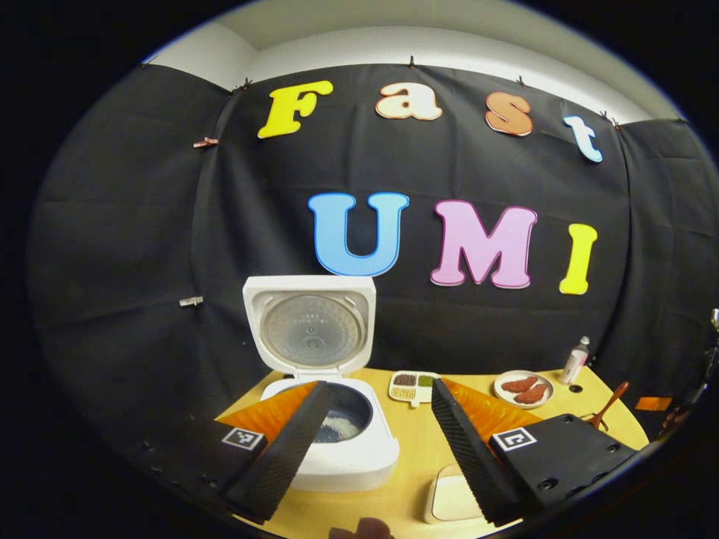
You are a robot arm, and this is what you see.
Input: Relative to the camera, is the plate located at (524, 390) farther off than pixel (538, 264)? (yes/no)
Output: no
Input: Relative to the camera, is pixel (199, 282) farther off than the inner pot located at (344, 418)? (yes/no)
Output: yes
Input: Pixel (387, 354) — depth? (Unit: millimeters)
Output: 776
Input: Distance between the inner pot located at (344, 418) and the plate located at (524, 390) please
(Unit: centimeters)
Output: 53.4
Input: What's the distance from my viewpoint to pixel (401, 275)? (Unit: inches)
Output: 29.3
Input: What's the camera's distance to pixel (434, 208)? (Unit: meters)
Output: 0.689
